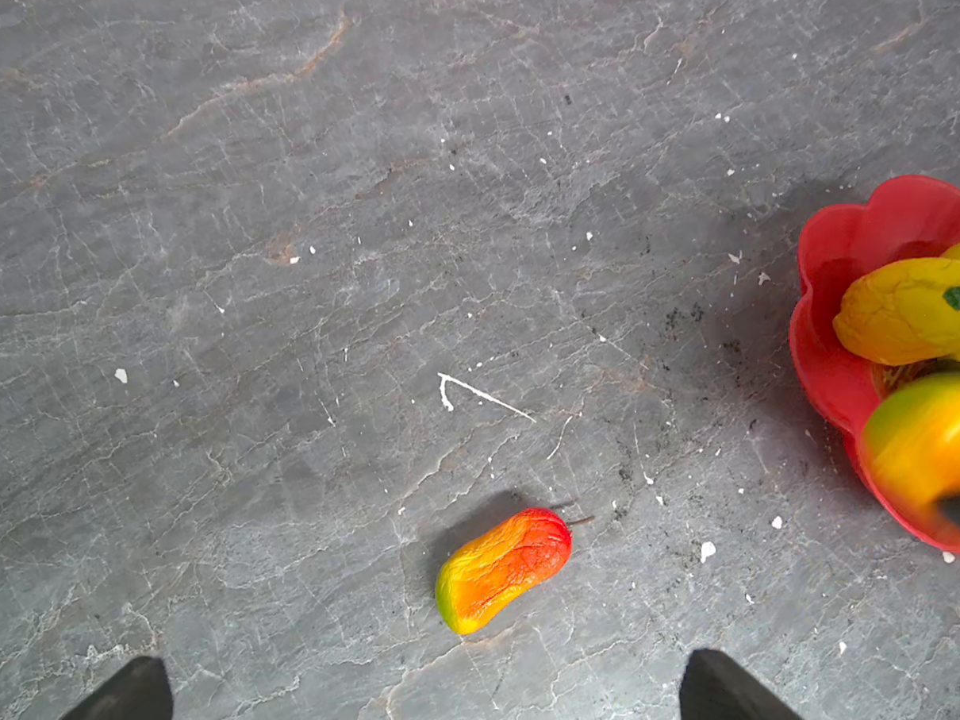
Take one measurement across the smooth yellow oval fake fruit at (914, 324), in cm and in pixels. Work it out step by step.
Real span ~ 5.9 cm
Edge pixels: (900, 261), (922, 360)
Span in the image = sqrt((922 - 900)**2 + (360 - 261)**2) = 101 px
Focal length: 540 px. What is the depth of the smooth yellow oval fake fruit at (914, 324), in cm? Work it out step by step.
Distance from the camera = focal length * real span / span in the image = 540 * 5.9 / 101 = 31.5 cm
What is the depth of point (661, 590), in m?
0.32
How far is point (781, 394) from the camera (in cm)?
36.5
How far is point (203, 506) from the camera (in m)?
0.32
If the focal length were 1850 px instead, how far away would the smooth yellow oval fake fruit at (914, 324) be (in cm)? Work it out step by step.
Distance from the camera = focal length * real span / span in the image = 1850 * 5.9 / 101 = 108.1 cm
